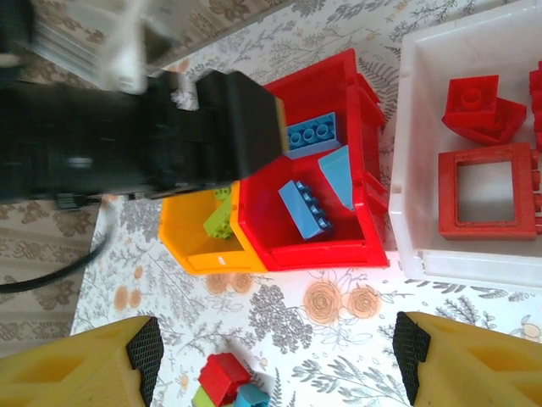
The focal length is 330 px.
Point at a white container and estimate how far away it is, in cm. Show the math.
Location: (406, 153)
Edges: (465, 19), (465, 278)
Size in the image = 278 - 19 = 259 px
Real size ~ 17.9 cm
Depth = focal length * real size / size in the image = 330 * 17.9 / 259 = 22.8 cm
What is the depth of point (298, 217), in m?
0.32
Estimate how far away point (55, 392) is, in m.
0.06
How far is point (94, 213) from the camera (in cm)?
70.3
